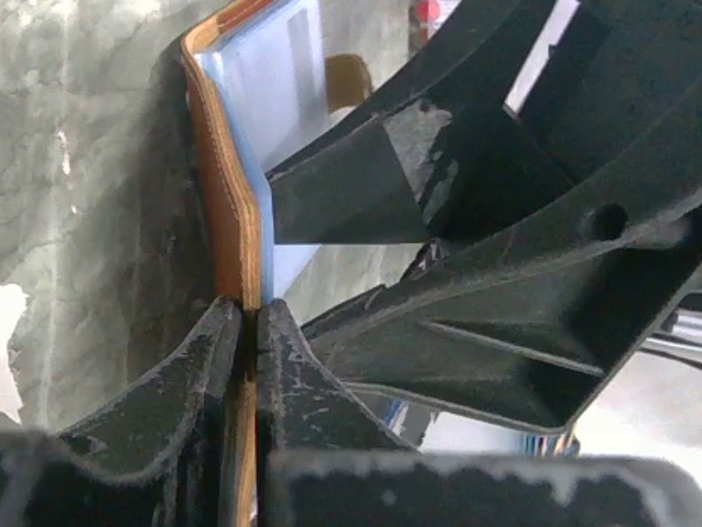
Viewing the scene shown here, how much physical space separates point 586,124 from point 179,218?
11.5 cm

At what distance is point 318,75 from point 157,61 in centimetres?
6.1

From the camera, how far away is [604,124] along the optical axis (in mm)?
193

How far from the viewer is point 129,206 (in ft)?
0.62

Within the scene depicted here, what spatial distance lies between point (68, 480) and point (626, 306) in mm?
161

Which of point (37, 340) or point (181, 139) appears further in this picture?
point (181, 139)

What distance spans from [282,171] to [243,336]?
0.276ft

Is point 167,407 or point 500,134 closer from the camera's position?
point 167,407

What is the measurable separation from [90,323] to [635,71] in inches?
5.95

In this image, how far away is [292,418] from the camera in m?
0.09

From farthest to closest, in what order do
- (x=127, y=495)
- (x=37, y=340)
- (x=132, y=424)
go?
1. (x=37, y=340)
2. (x=132, y=424)
3. (x=127, y=495)

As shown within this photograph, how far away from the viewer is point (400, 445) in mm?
78

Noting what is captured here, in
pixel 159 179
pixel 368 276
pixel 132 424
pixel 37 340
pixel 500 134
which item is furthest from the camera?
pixel 368 276

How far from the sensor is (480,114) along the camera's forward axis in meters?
0.21

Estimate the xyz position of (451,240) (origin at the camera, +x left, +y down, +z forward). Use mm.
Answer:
(-32, -8, 240)

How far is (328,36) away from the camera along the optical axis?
0.28 meters

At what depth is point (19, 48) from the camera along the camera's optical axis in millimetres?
148

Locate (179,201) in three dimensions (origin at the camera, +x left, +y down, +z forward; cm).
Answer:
(5.0, -1.8, 20.8)

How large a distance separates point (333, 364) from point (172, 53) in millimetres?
95

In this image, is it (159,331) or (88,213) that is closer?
(88,213)

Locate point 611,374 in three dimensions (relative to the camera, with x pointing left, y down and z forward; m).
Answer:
(-0.062, 0.026, 0.183)

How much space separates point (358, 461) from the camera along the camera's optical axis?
0.04 m

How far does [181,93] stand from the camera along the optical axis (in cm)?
20.0
